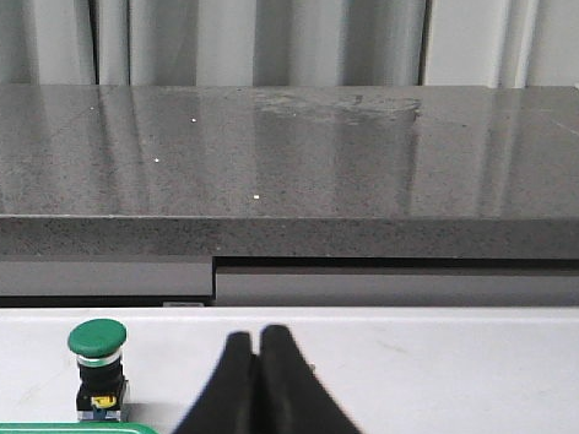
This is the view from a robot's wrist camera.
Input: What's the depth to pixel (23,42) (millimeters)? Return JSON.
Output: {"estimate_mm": 1077}
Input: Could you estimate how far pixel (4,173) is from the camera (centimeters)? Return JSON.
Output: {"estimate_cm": 62.2}
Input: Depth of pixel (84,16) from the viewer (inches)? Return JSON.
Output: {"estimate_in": 40.7}
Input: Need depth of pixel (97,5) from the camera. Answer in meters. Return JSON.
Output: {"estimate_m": 1.032}
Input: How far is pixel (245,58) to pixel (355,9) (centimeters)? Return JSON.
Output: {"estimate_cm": 21.1}
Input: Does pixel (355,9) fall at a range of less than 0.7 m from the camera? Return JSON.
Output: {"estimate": false}
